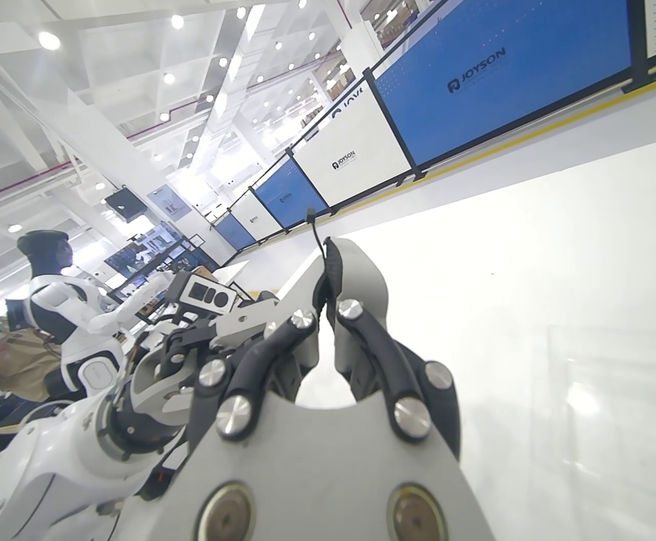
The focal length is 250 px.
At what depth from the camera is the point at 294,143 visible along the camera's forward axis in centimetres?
266.5

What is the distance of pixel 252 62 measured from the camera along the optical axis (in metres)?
5.375

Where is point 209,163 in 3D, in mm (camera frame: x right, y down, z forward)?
(-3071, -2508, 5782)

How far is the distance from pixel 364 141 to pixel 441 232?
220.8 centimetres

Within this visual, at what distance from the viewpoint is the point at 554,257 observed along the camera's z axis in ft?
0.852

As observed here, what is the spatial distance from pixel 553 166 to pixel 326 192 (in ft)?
6.987

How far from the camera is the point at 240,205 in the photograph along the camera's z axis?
366.2 centimetres

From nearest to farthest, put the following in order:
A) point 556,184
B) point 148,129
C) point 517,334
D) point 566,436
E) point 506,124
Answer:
1. point 566,436
2. point 517,334
3. point 556,184
4. point 506,124
5. point 148,129

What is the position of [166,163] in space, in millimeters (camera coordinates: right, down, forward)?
(-3899, -2357, 5404)

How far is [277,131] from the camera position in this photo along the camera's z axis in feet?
19.912

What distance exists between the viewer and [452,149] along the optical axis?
2.040 metres

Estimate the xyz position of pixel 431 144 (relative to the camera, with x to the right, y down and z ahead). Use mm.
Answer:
(905, -1060, 2082)

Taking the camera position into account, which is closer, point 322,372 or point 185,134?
point 322,372

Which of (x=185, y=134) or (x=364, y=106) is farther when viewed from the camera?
(x=185, y=134)

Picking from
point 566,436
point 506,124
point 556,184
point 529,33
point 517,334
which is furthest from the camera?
point 506,124

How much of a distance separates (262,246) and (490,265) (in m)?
3.805

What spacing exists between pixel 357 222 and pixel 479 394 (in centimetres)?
221.9

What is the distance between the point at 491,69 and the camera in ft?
5.240

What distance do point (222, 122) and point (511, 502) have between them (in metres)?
7.271

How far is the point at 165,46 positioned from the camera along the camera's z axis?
14.429ft

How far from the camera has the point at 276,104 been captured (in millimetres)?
5936

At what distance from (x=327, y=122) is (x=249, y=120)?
4.550 metres
